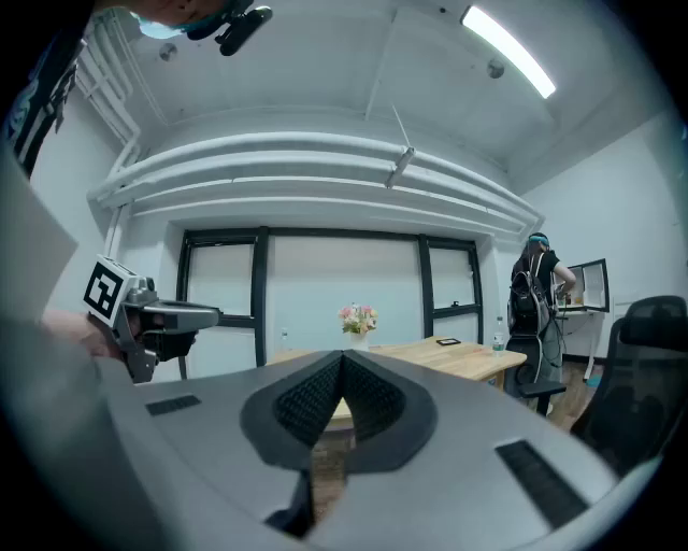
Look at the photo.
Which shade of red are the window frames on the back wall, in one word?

Black

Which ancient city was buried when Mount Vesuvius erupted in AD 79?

The Roman city of Pompeii was buried, along with nearby towns such as Herculaneum.

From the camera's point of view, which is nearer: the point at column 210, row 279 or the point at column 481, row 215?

point at column 210, row 279

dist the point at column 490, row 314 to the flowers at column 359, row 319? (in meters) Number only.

2.07

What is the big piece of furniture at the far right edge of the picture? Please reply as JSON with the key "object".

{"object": "office chair"}

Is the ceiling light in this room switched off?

No, it's lit.

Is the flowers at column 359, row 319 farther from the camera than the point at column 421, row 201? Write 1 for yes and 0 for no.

0

